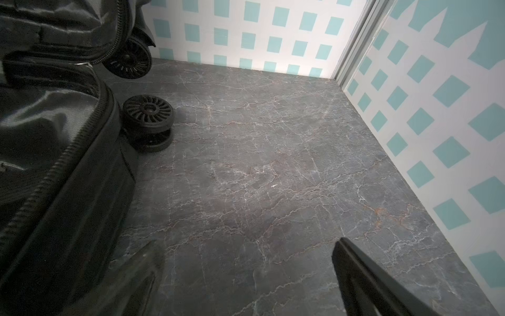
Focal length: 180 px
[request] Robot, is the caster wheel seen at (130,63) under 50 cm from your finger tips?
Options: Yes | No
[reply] Yes
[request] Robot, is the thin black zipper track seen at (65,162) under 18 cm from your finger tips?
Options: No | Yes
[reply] Yes
